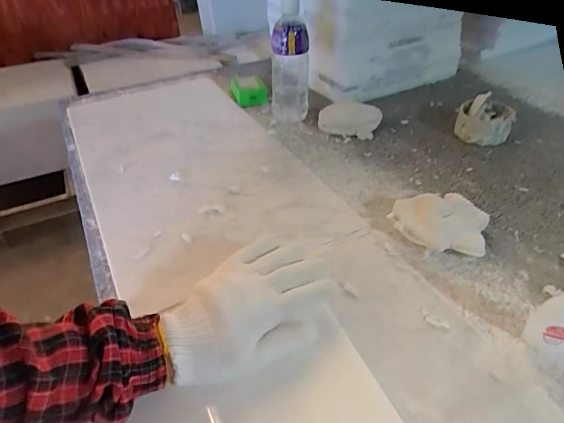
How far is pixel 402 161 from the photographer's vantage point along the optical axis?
62.6 cm

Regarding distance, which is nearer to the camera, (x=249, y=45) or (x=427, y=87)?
(x=427, y=87)

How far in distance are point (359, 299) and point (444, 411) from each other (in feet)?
0.41

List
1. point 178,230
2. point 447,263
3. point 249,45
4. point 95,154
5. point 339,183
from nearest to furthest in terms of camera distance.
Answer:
point 447,263
point 178,230
point 339,183
point 95,154
point 249,45

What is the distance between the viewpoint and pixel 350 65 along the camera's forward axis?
0.75 meters

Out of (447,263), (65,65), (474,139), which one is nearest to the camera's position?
(447,263)

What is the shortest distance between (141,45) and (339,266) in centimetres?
203.9

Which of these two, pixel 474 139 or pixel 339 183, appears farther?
pixel 474 139

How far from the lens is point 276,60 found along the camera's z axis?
0.67 m

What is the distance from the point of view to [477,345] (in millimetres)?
386

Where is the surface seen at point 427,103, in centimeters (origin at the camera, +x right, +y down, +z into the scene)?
(26.6, -19.8, 75.9)

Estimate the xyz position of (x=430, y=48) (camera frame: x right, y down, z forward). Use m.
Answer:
(0.282, -0.310, 0.787)

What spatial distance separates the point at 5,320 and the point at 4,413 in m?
0.06

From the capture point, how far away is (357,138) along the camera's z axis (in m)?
0.68

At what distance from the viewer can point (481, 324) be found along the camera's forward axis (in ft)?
1.33

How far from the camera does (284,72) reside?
27.00 inches

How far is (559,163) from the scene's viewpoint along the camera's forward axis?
0.61 m

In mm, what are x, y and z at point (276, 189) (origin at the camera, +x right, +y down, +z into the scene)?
(-8, -31, 581)

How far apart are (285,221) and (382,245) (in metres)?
0.12

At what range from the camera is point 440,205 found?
500 mm

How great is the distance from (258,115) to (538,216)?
0.47 m

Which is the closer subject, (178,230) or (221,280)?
(221,280)

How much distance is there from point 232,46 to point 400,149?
120.8 centimetres
